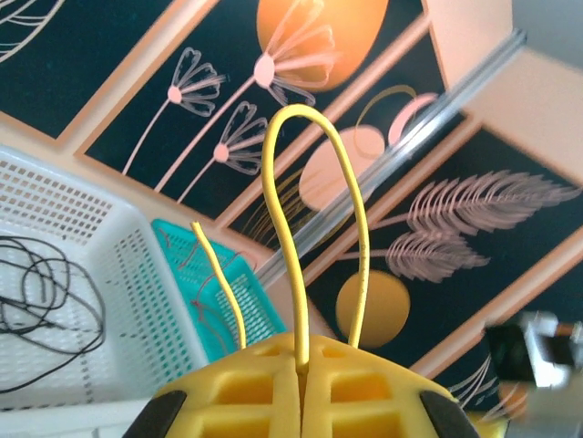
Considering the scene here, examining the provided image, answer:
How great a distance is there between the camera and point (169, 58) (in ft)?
1.748

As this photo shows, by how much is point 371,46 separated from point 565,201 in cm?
50.0

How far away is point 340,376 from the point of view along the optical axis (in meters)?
0.071

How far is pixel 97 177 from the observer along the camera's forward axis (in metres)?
0.598

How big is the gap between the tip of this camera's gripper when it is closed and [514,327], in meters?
0.196

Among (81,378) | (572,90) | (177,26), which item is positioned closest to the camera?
(81,378)

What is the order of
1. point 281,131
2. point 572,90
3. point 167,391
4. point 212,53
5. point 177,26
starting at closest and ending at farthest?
point 167,391 < point 177,26 < point 212,53 < point 281,131 < point 572,90

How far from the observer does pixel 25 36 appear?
435 millimetres

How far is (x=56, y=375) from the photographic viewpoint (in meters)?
0.388

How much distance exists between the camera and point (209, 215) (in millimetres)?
786

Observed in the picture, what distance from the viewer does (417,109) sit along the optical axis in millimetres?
890

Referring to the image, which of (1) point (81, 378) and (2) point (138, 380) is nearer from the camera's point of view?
(1) point (81, 378)

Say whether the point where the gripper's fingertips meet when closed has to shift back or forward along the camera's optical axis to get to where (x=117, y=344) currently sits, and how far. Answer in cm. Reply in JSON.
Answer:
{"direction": "forward", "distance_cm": 38.0}

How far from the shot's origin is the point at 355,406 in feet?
0.198

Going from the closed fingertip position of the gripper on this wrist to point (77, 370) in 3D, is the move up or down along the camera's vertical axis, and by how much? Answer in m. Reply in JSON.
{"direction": "down", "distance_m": 0.138}

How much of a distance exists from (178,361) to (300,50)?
530mm

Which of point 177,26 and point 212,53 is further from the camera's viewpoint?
point 212,53

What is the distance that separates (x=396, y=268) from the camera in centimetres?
85.7

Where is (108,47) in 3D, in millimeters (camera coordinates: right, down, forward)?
(-246, -235, 485)

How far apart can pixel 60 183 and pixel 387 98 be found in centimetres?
66.6

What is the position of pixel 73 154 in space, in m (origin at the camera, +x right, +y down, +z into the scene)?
(-0.336, -0.103, 0.554)

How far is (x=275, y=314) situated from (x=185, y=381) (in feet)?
2.157

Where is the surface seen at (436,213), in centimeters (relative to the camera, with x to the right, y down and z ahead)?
(34.8, -1.9, 85.1)

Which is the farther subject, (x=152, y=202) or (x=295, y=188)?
(x=295, y=188)

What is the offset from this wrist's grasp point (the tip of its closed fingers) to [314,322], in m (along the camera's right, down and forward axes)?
(0.062, 0.223, 0.822)

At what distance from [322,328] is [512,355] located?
2.300 ft

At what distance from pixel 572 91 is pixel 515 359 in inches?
32.50
